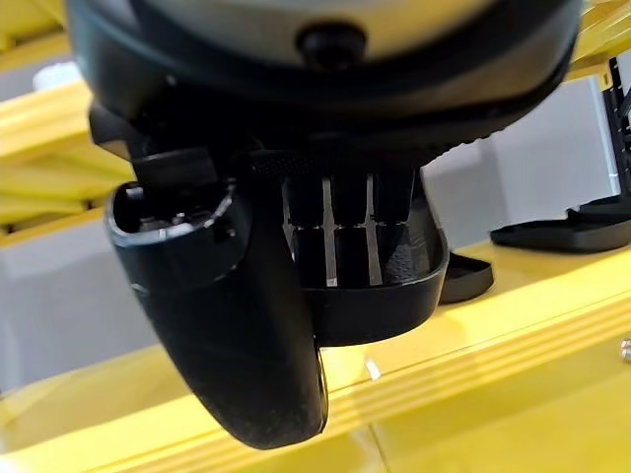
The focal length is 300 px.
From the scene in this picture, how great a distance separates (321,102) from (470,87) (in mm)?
25

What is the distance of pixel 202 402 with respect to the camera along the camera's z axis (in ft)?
0.221

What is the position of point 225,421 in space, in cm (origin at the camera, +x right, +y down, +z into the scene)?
(-2.1, 4.1, 6.9)

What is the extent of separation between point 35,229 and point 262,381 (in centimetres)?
62.4

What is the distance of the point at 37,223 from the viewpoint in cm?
48.4

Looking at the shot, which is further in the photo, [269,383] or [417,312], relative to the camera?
[417,312]

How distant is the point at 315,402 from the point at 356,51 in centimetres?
7.5

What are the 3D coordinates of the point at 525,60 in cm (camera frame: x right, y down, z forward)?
(3.3, -3.0, 4.7)

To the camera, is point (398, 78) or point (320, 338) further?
point (320, 338)

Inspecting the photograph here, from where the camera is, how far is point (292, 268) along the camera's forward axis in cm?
6.6

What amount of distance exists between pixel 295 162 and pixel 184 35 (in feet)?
0.101

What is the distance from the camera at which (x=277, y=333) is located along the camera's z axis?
0.061 metres

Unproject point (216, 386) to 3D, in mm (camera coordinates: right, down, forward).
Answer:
(-21, 29, 62)

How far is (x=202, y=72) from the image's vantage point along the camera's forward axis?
0.046 metres

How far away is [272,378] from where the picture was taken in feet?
0.209

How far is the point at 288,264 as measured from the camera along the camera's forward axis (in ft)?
0.208

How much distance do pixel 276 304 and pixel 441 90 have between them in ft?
0.159

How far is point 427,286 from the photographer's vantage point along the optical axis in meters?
0.091

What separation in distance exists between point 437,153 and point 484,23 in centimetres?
2.7

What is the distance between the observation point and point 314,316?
7.9 centimetres

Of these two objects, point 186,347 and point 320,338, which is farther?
point 320,338
